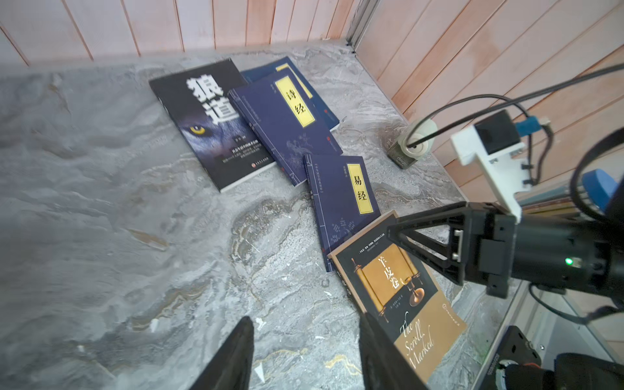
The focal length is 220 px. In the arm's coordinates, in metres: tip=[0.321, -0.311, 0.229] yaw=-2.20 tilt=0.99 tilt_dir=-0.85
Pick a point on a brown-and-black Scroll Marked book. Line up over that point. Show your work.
Brown-and-black Scroll Marked book: at (397, 293)
Going straight down, the gripper lands at: (252, 323)
Error right in the image: about 0.213 m
Error up in the image: about 0.037 m
Image right, in the arm's axes = (cos(yaw), sin(yaw)) = (cos(-2.20), sin(-2.20)) = (-0.589, -0.808)
Image up, in the arm's axes = (-sin(yaw), cos(yaw)) = (0.808, -0.589)
Move = error right * image right + error up * image up = 0.213 * (-0.589, -0.808) + 0.037 * (0.808, -0.589) = (-0.096, -0.194) m
Target = tip + move = (0.321, -0.311) + (-0.096, -0.194) = (0.225, -0.505) m
Distance to move = sqrt((-0.096)^2 + (-0.194)^2) = 0.216 m
Already lined up (within 0.02 m)? 0.216 >= 0.02, so no
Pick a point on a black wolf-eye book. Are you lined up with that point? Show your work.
Black wolf-eye book: at (209, 125)
Going straight down, the gripper lands at: (252, 323)
Error right in the image: about -0.098 m
Error up in the image: about 0.257 m
Image right, in the arm's axes = (cos(yaw), sin(yaw)) = (cos(-2.20), sin(-2.20)) = (-0.589, -0.808)
Image up, in the arm's axes = (-sin(yaw), cos(yaw)) = (0.808, -0.589)
Move = error right * image right + error up * image up = -0.098 * (-0.589, -0.808) + 0.257 * (0.808, -0.589) = (0.265, -0.072) m
Target = tip + move = (0.321, -0.311) + (0.265, -0.072) = (0.586, -0.383) m
Distance to move = sqrt(0.265^2 + (-0.072)^2) = 0.275 m
Lined up (within 0.02 m)? 0.275 >= 0.02, so no
